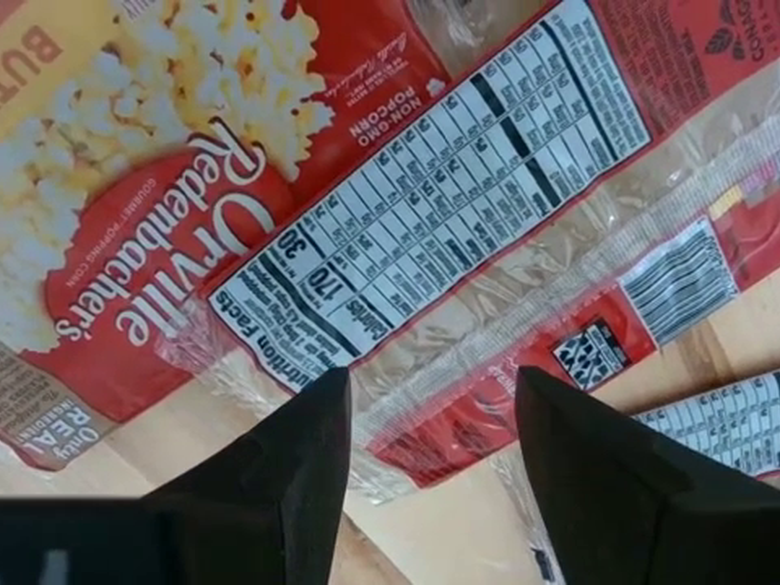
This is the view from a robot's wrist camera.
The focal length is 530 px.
| forward gap from the fingertips along the gripper's pointing direction to the packet at (647, 132) | 3.3 cm |
| the packet at (647, 132) left-right relation to gripper | right |
